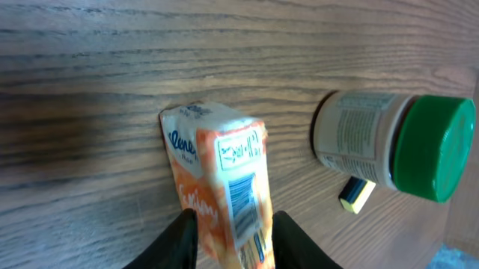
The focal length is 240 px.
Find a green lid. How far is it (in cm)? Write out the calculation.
Pixel: (435, 139)
Opposite edges: (419, 196), (446, 97)
Size in pixels = sqrt((446 - 419)^2 + (196 - 97)^2) = 103 px
Real size ≈ 6.0 cm
Depth = focal length * real size / size in pixels = 240 * 6.0 / 103 = 14.0 cm
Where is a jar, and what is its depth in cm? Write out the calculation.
Pixel: (391, 138)
Opposite edges: (378, 184), (402, 94)
Size in pixels = sqrt((402 - 378)^2 + (184 - 94)^2) = 93 px
Real size ≈ 6.1 cm
Depth = focal length * real size / size in pixels = 240 * 6.1 / 93 = 15.7 cm
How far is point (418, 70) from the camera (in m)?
0.301
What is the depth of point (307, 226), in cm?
21.6
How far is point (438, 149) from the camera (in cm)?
12.9
